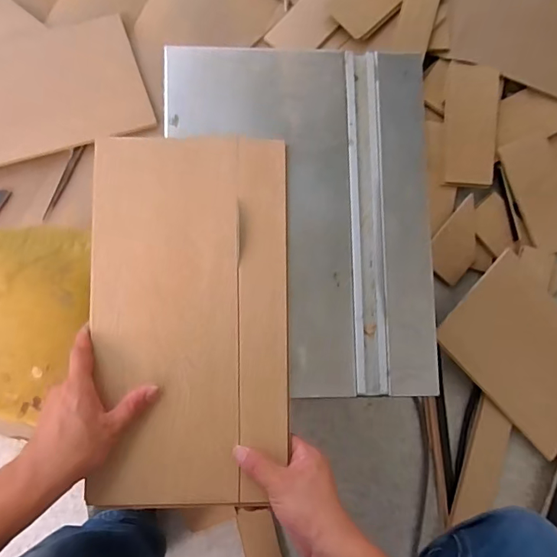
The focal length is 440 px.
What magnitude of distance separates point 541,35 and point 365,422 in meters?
0.82

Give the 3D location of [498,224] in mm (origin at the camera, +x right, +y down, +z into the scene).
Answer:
(391, -90, 851)

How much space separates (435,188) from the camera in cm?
87.2

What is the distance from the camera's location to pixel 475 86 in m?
0.89

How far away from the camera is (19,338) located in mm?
468

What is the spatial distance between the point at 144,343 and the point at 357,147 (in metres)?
0.33

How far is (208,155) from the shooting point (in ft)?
1.65

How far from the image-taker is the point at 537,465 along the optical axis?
78.8 cm

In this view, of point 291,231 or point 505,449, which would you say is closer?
point 291,231

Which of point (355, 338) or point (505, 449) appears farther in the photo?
point (505, 449)

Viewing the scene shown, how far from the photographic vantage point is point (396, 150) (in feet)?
1.80

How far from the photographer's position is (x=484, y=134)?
870mm

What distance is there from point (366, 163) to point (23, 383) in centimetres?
46.8

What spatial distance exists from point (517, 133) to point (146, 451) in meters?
0.84

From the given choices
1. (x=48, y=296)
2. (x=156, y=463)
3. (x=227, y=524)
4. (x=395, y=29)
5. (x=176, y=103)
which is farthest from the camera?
(x=395, y=29)

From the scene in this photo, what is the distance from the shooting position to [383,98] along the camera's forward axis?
0.56m

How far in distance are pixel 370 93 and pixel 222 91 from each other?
0.17m

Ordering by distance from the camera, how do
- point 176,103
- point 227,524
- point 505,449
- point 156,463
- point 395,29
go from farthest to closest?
point 395,29 > point 505,449 > point 227,524 > point 176,103 > point 156,463

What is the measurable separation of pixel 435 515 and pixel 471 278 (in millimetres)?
422

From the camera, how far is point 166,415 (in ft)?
1.44

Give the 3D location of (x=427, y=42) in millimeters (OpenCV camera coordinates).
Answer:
(263, -417, 886)

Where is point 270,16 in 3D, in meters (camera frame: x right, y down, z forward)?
(-0.020, -0.486, 0.909)

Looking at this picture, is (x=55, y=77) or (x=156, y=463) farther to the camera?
(x=55, y=77)
